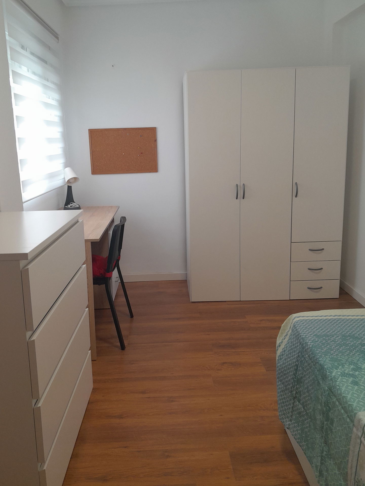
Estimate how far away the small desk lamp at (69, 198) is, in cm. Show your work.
Edge pixels: (70, 167), (70, 209)
Actual span ≈ 34.7 cm
Span in pixels = 209 - 167 = 42 px
Focal length ≈ 420 px
Depth = focal length · actual span / span in pixels = 420 · 34.7 / 42 = 347.0 cm
